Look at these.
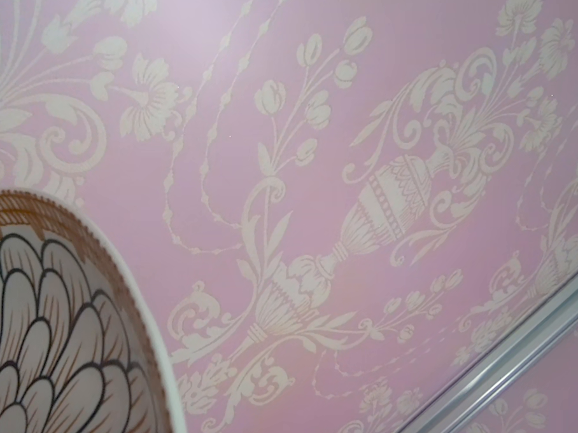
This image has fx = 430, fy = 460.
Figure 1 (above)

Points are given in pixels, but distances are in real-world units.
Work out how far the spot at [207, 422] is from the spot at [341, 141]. 27.6 cm
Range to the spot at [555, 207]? 56.8 cm
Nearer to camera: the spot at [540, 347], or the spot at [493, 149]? The spot at [493, 149]
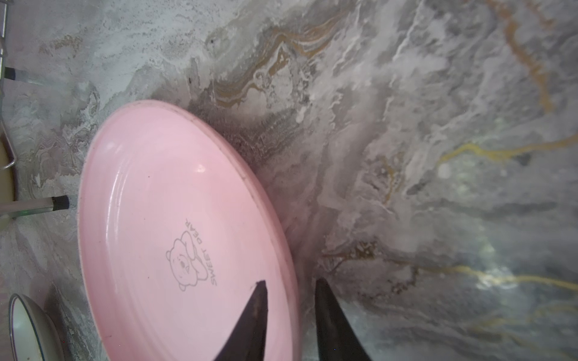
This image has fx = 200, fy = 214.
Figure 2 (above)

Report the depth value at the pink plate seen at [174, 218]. 14.3 cm
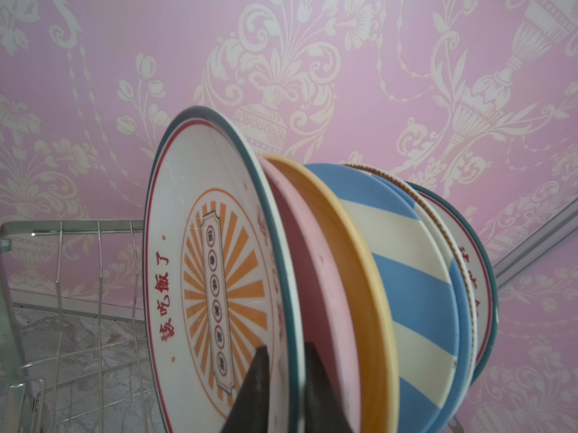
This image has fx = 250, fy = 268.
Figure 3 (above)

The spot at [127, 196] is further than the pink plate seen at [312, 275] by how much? 28.1 cm
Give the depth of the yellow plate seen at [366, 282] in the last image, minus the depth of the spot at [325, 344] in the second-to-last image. 4.0 cm
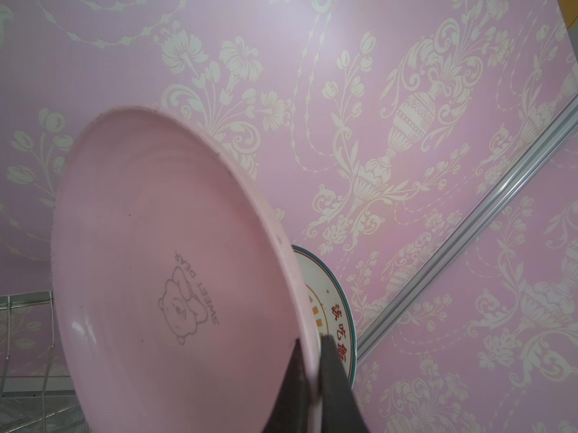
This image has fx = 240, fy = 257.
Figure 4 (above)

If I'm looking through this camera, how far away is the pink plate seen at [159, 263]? 14.8 cm
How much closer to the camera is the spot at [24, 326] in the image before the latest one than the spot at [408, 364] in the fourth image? 21.4 cm
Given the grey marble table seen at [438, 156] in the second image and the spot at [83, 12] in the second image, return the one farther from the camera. The spot at [83, 12] in the second image
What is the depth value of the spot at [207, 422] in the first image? 41.0 cm
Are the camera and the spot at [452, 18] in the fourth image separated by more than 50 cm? No
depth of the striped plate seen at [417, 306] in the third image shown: 15.7 cm
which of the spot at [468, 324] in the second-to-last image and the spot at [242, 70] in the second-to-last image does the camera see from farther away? The spot at [242, 70] in the second-to-last image
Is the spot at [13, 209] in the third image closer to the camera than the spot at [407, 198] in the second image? No
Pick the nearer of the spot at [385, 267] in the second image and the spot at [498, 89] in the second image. The spot at [498, 89] in the second image
